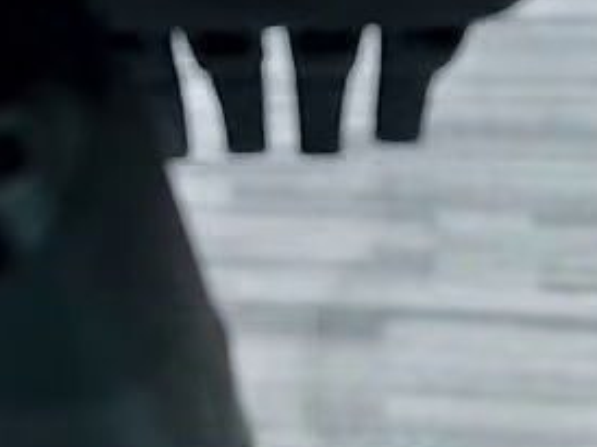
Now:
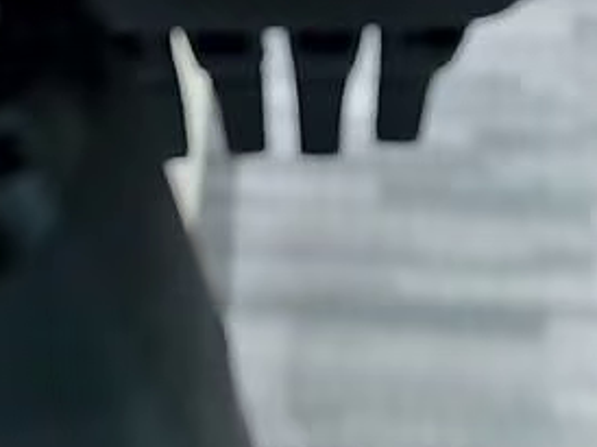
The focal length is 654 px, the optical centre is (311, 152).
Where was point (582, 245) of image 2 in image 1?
[429, 249]
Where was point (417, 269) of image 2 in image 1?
[273, 274]
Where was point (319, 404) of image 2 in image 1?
hidden
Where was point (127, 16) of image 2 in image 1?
on the gripper
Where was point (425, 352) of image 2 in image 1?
[273, 353]
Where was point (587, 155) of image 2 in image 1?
[442, 161]
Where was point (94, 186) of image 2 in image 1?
on the gripper
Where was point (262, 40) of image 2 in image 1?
on the gripper
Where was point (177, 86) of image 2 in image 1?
on the gripper
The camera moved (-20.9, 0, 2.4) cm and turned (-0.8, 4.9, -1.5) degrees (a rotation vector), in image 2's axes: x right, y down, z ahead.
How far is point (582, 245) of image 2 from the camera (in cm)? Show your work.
Same point in image 1: (429, 249)
Lens distortion: small
Without the rotation = (429, 249) rotated by (0.8, -4.9, 1.5) degrees = (369, 241)
Shift in x = 369 - 582 = -213 px
Pixels from centre = 369 - 311 = 58 px
Depth = (focal length * move right - pixels from centre * move ahead) / shift = (654 * (-20.9) - 58 * 2.4) / (-213) = (-13668.6 - 139.2) / (-213) = -13807.8 / (-213) = 64.8 cm
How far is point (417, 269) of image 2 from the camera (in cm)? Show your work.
Same point in image 1: (273, 274)
Lens distortion: small
Without the rotation = (273, 274) rotated by (0.8, -4.9, 1.5) degrees = (214, 264)
Shift in x = 214 - 417 = -203 px
Pixels from centre = 214 - 311 = -97 px
Depth = (focal length * move right - pixels from centre * move ahead) / shift = (654 * (-20.9) - (-97) * 2.4) / (-203) = (-13668.6 - (-232.8)) / (-203) = -13435.8 / (-203) = 66.2 cm
